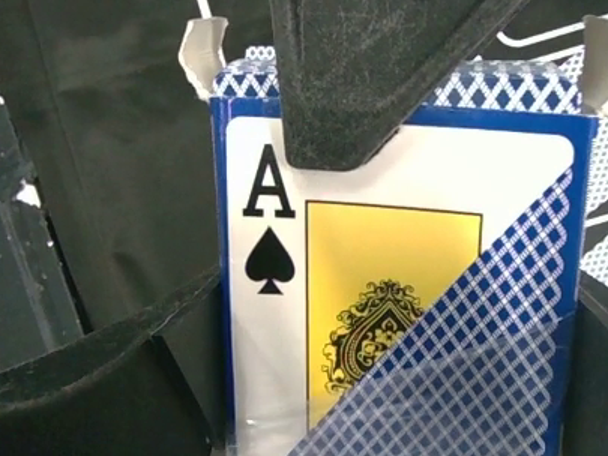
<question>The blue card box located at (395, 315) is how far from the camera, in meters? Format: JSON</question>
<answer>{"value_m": 0.115}</answer>
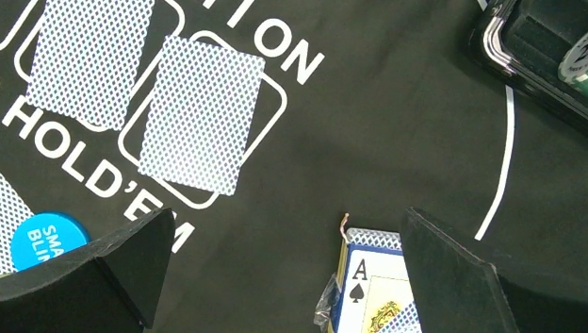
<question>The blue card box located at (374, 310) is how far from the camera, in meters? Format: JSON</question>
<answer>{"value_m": 0.248}</answer>
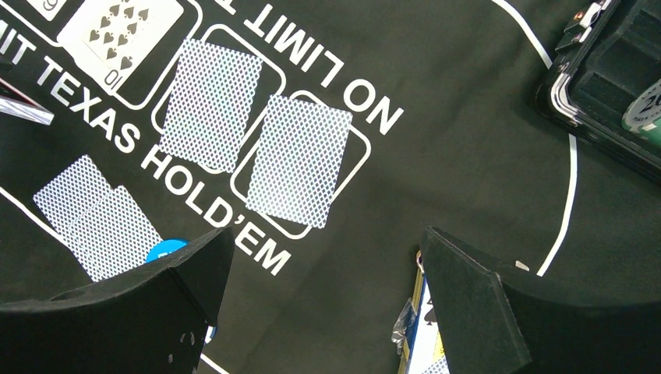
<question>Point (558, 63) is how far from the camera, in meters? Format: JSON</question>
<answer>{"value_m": 0.202}</answer>
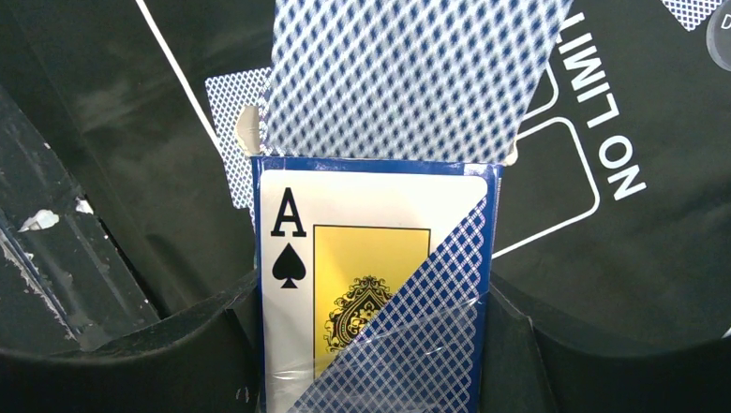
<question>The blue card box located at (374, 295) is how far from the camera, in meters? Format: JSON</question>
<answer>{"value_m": 0.110}</answer>
